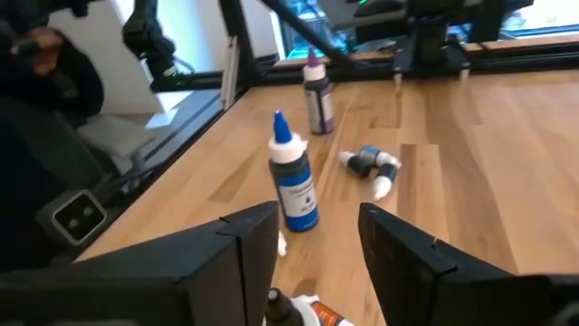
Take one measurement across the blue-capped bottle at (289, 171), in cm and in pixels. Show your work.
Physical size ~ 3.3 cm
Edges: (272, 174), (310, 168)
Size in the image = sqrt((310 - 272)**2 + (174 - 168)**2) = 38 px
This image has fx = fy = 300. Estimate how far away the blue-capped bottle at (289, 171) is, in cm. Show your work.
Distance = focal length * physical size / size in the image = 300 * 3.3 / 38 = 26.1 cm
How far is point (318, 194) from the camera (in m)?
0.319
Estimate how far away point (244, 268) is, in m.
0.063
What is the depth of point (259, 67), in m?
0.638
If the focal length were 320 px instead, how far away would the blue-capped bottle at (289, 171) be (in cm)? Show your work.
Distance = focal length * physical size / size in the image = 320 * 3.3 / 38 = 27.8 cm
